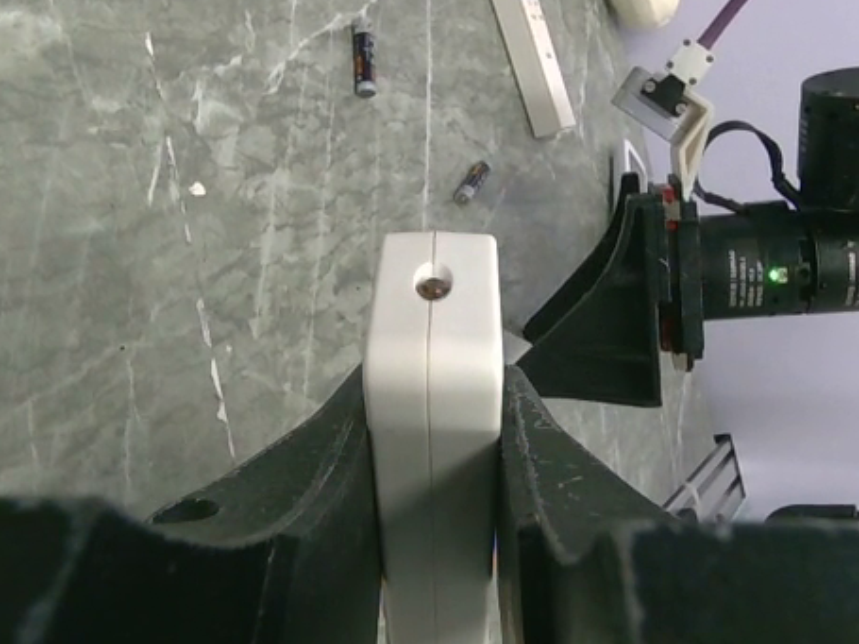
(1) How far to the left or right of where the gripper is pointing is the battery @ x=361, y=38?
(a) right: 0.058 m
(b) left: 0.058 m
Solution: b
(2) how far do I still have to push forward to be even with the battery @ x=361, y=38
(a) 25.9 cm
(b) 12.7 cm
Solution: a
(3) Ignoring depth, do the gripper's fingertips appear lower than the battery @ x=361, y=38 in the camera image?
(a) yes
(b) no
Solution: a
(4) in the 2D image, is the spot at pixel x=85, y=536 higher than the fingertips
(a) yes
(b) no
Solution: b
